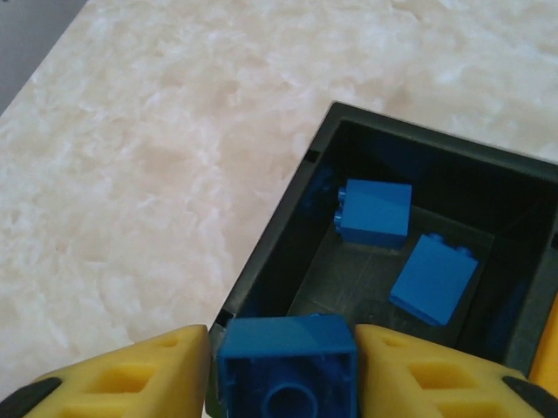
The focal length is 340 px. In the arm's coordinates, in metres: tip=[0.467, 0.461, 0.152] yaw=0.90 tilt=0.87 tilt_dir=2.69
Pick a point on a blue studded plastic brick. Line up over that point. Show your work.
Blue studded plastic brick: pixel (288, 348)
Going straight down, the gripper lands at: (281, 342)
Offset right in the image ≈ 0.003 m
Offset up in the image ≈ -0.001 m
Image right, in the arm's axes = (cos(yaw), sin(yaw)) = (cos(0.90), sin(0.90)) = (0.622, 0.783)
Image up, in the arm's axes = (-sin(yaw), cos(yaw)) = (-0.783, 0.622)
Move = offset right × image right + offset up × image up = 0.003 × (0.622, 0.783) + (-0.001) × (-0.783, 0.622) = (0.003, 0.002) m
Goal = tip + move = (0.467, 0.461) + (0.003, 0.002) = (0.470, 0.463) m
Length of the move = √(0.003² + 0.002²) = 0.004 m
Lined up to begin with (within 0.02 m)? 0.004 < 0.02, so yes
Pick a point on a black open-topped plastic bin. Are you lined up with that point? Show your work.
Black open-topped plastic bin: pixel (262, 261)
Going straight down, the gripper lands at: (281, 342)
Offset right in the image ≈ -0.023 m
Offset up in the image ≈ 0.038 m
Image right, in the arm's axes = (cos(yaw), sin(yaw)) = (cos(0.90), sin(0.90)) = (0.622, 0.783)
Image up, in the arm's axes = (-sin(yaw), cos(yaw)) = (-0.783, 0.622)
Move = offset right × image right + offset up × image up = -0.023 × (0.622, 0.783) + 0.038 × (-0.783, 0.622) = (-0.044, 0.006) m
Goal = tip + move = (0.467, 0.461) + (-0.044, 0.006) = (0.423, 0.467) m
Length of the move = √((-0.044)² + 0.006²) = 0.044 m
Lined up (within 0.02 m)? 0.044 ≥ 0.02, so no
